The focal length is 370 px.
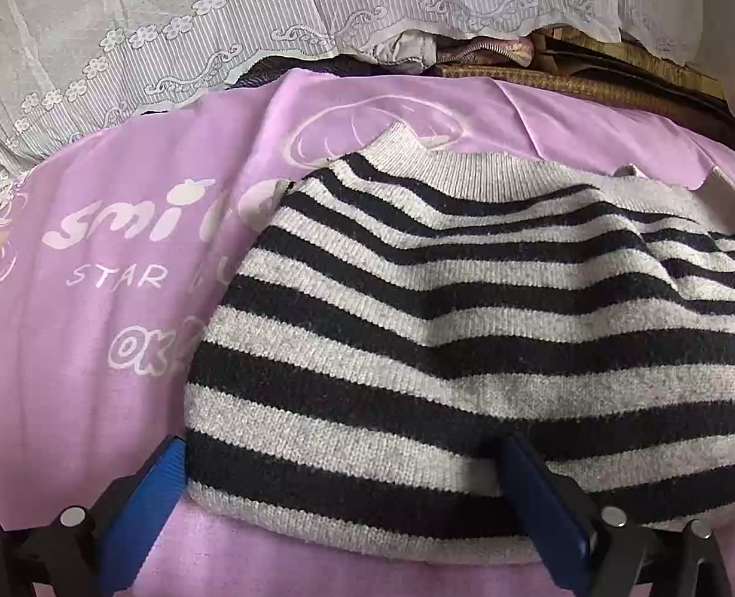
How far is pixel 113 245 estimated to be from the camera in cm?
22.0

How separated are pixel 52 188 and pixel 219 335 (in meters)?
0.447

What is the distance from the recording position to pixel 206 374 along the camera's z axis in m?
0.116

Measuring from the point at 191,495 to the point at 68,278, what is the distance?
190 mm

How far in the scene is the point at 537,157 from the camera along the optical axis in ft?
0.916

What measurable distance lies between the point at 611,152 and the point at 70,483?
1.492 feet

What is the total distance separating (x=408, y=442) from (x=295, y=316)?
0.194 ft

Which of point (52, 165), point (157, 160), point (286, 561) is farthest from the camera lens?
point (52, 165)

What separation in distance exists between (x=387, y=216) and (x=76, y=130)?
2.237 feet

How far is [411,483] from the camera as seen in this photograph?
0.329 feet

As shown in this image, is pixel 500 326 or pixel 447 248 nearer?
pixel 500 326

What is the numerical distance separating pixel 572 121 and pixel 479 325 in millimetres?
304

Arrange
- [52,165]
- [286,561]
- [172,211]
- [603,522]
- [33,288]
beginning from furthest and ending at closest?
[52,165], [172,211], [33,288], [286,561], [603,522]

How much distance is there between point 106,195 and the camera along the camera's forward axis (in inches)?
11.17

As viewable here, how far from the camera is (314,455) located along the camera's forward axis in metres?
0.104

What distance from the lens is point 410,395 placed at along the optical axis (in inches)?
4.60

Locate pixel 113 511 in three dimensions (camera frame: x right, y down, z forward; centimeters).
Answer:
(-5.9, 4.8, 6.0)

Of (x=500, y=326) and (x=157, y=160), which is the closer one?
(x=500, y=326)

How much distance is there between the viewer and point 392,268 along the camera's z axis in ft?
0.540

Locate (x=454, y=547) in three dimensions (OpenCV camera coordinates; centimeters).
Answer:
(2.8, 7.4, 9.2)

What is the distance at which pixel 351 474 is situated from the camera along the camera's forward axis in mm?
101

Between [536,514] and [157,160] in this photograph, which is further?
[157,160]

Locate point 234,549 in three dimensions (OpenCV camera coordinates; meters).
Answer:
(-0.044, 0.083, 0.097)
